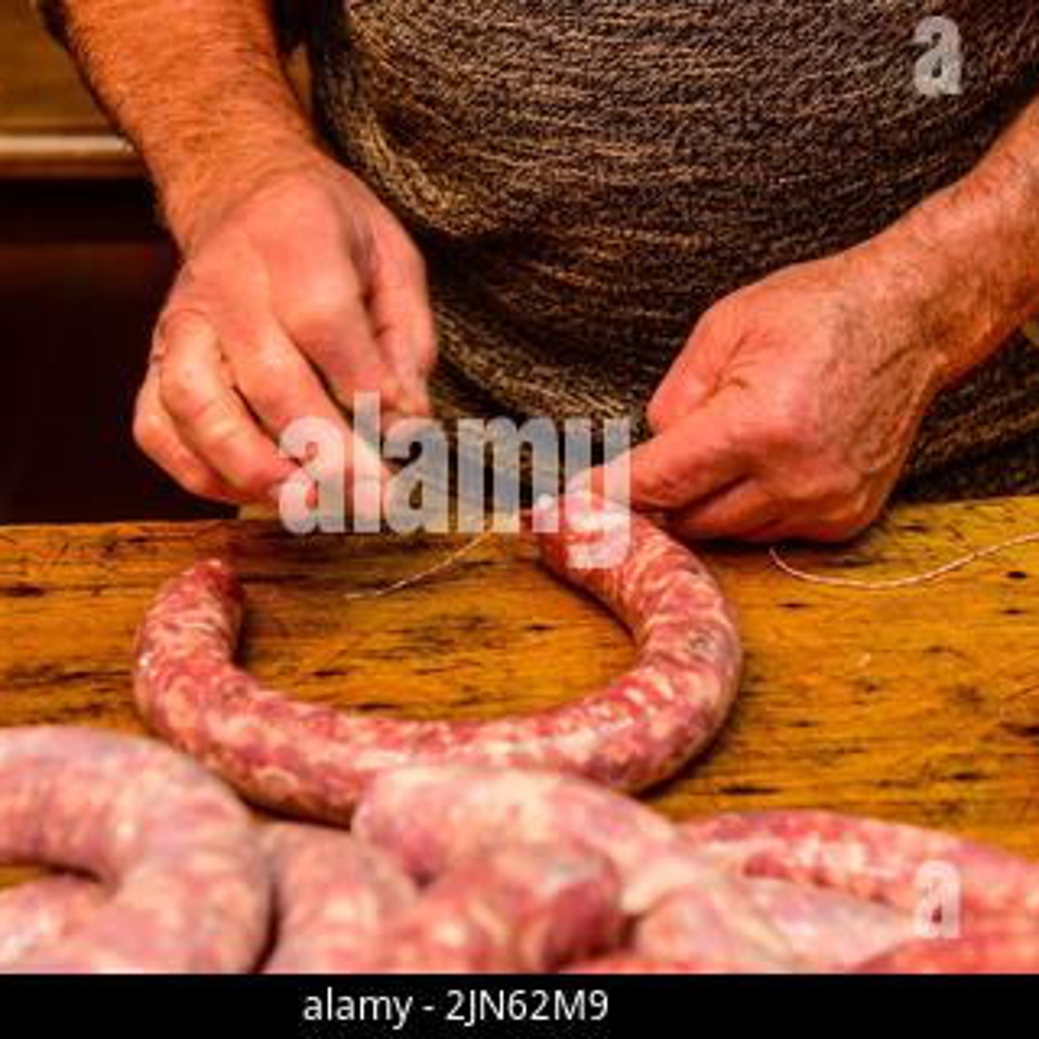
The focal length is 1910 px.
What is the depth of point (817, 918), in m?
0.415
